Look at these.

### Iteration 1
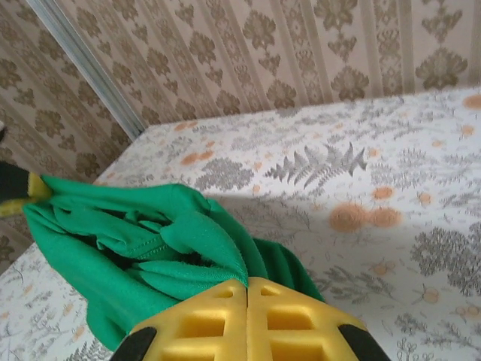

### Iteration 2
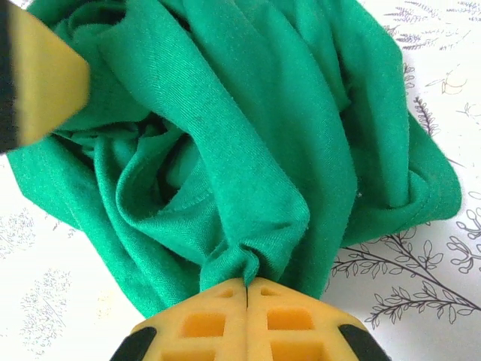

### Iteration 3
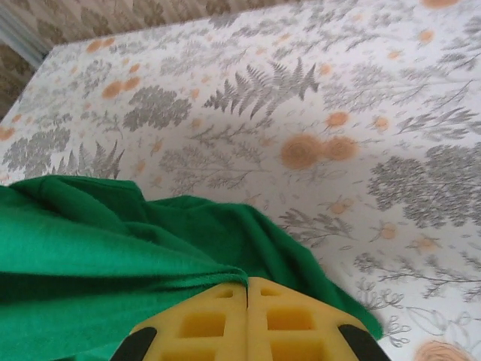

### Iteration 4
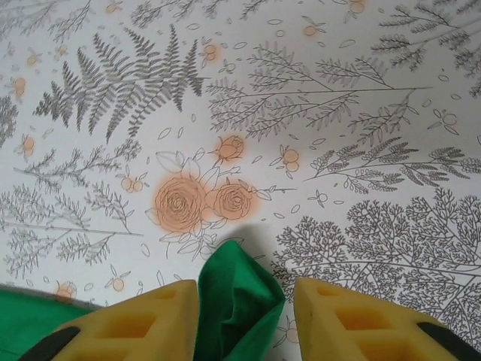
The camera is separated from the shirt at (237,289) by 194 mm.
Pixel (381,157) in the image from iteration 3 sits 288 mm from the camera.
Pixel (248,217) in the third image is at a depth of 284 mm.
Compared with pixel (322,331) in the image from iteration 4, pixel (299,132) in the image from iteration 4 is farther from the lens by 147 mm.
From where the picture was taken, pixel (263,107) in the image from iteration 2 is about 111 mm away.
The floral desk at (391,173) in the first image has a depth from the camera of 379 mm.
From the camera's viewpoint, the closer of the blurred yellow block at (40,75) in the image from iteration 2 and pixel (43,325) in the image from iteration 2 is the blurred yellow block at (40,75) in the image from iteration 2.
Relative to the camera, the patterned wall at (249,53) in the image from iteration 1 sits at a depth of 585 mm.
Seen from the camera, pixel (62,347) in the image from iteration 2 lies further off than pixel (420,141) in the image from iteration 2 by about 59 mm.
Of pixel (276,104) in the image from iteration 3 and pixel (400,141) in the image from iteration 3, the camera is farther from pixel (276,104) in the image from iteration 3.
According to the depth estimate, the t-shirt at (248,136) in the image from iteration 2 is 95 mm from the camera.
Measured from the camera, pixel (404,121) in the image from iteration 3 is 298 mm away.
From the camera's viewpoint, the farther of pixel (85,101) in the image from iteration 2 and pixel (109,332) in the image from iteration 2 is pixel (109,332) in the image from iteration 2.
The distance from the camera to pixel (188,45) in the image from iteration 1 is 631 mm.
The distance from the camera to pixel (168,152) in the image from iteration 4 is 229 mm.
